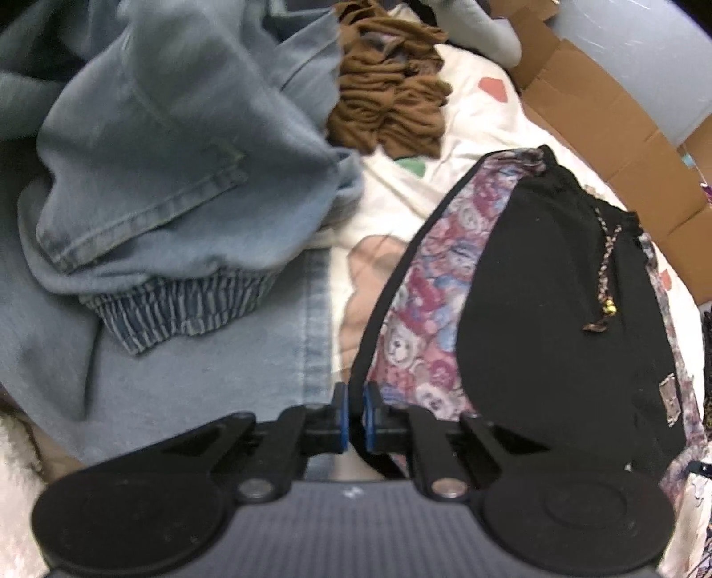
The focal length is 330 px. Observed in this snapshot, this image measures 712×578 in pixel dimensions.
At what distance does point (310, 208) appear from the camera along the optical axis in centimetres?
20.3

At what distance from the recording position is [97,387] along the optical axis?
15.8cm

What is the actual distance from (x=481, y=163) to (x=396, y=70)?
0.154 metres

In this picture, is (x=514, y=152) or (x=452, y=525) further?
(x=514, y=152)

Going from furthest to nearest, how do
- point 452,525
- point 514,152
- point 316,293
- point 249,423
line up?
1. point 514,152
2. point 316,293
3. point 249,423
4. point 452,525

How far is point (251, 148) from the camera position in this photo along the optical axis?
0.163m

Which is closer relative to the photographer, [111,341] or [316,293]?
[111,341]

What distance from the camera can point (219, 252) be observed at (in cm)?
16.5

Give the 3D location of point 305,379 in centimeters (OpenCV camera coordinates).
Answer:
(-3.1, 4.4, 21.1)

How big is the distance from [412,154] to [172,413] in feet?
1.081

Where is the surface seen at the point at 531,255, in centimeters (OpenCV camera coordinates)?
(20.3, -6.4, 32.8)

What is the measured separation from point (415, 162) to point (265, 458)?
1.097 ft

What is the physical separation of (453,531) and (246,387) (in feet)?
0.573

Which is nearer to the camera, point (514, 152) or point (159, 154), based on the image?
point (159, 154)

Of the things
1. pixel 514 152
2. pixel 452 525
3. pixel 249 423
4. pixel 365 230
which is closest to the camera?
pixel 452 525

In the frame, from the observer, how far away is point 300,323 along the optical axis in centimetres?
22.5

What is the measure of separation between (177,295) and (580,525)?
20.4 cm

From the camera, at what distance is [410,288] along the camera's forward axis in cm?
25.6

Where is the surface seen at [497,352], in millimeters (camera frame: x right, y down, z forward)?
(127, 35, 267)

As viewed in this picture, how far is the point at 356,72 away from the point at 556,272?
0.318 meters

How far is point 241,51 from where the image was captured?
0.392 feet

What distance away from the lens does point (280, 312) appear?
225 mm

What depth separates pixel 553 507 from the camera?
4.7 centimetres
